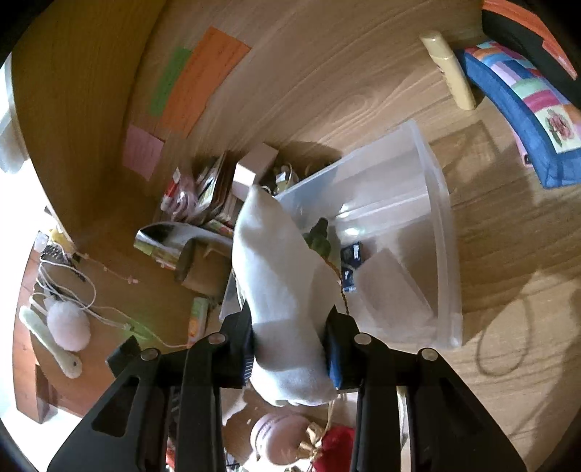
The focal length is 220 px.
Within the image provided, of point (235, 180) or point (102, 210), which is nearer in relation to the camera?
point (235, 180)

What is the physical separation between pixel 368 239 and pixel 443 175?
0.346ft

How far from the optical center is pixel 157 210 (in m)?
0.460

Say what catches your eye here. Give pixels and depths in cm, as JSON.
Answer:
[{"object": "white cloth pouch", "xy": [279, 289], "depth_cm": 9.0}]

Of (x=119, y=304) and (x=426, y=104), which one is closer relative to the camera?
(x=426, y=104)

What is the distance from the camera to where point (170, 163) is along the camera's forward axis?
1.230 feet

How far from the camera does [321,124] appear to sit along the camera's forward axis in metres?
0.280

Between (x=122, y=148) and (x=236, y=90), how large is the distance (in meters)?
0.278

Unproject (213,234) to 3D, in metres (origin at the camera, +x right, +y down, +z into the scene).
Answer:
(-0.122, -0.009, 0.353)

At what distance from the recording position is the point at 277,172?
0.324 meters

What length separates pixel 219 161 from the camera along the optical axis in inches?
13.38

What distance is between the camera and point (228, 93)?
0.815 ft

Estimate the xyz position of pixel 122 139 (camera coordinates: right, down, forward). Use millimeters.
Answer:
(-314, -191, 305)

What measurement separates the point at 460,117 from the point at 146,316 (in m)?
0.655

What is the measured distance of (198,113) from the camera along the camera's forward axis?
0.279m

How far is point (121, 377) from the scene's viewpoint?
4.9 cm

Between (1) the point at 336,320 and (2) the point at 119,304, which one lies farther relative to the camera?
(2) the point at 119,304

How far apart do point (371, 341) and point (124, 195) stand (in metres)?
0.585
